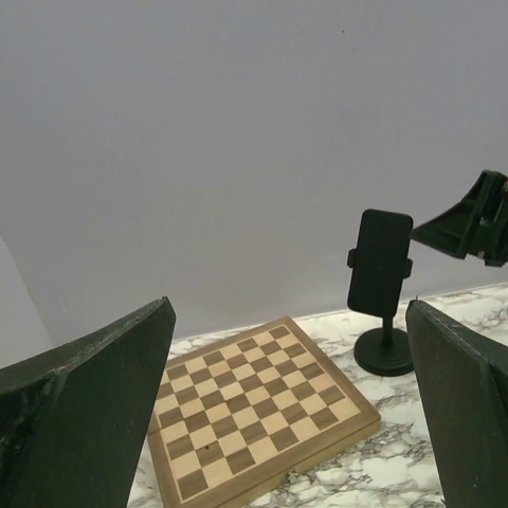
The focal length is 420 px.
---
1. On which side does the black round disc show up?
Right
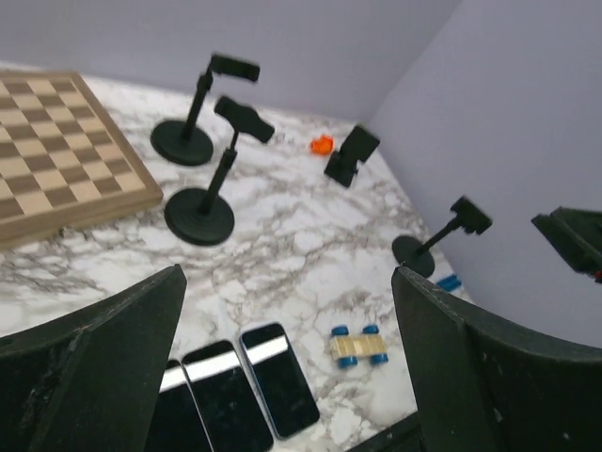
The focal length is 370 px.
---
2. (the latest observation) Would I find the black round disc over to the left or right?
Left
